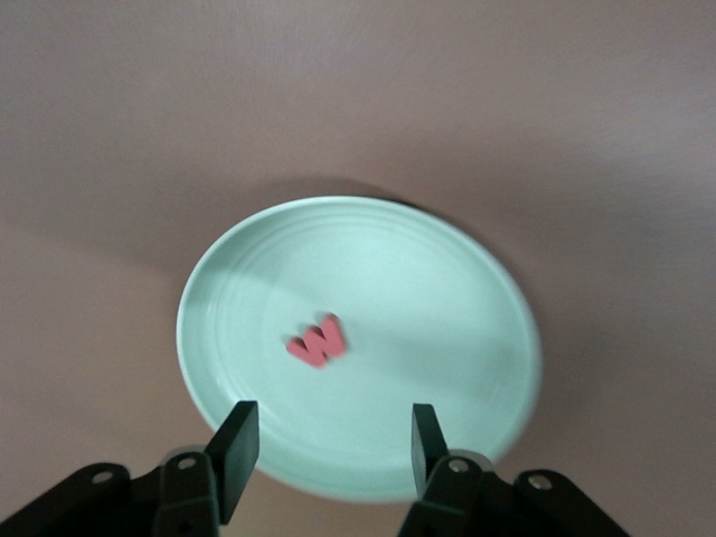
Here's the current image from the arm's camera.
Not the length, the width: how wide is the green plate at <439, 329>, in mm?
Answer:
196 millimeters
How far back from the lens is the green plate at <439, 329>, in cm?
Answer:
Its depth is about 24.6 centimeters.
